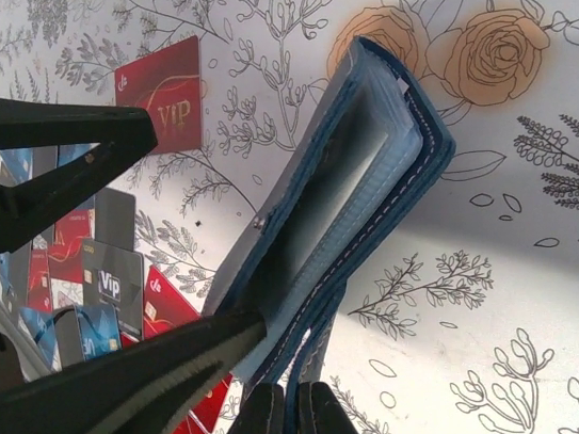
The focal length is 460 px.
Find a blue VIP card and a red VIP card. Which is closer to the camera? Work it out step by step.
Blue VIP card: pixel (99, 334), depth ≈ 32.1 cm
Red VIP card: pixel (156, 83), depth ≈ 24.6 cm
Depths: 24.6 < 32.1
Answer: red VIP card
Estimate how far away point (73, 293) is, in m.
0.350
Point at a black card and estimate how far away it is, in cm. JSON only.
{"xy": [112, 264], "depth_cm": 29.8}
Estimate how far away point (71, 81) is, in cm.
31.9
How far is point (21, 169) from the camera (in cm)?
40.5
